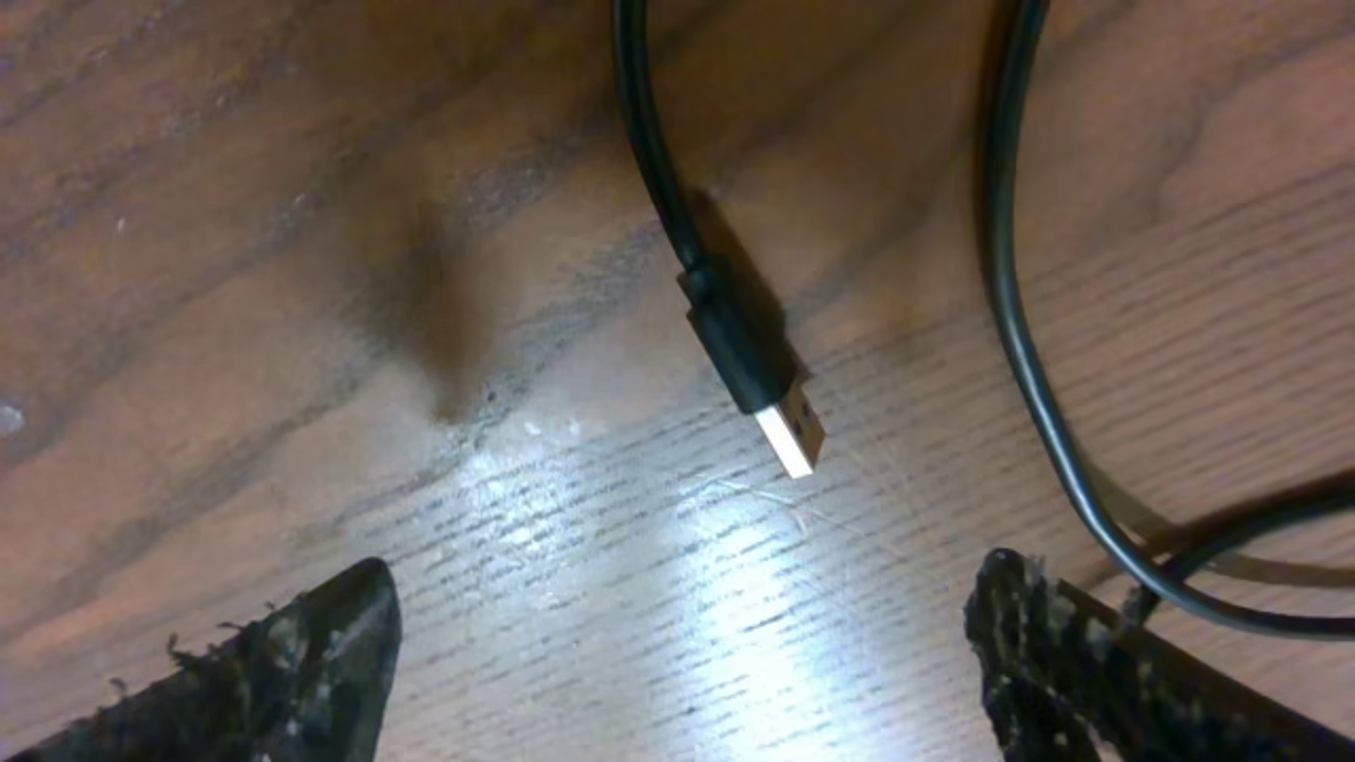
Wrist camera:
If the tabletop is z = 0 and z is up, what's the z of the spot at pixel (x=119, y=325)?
0 mm
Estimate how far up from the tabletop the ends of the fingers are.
35 mm
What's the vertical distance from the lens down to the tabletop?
107 mm
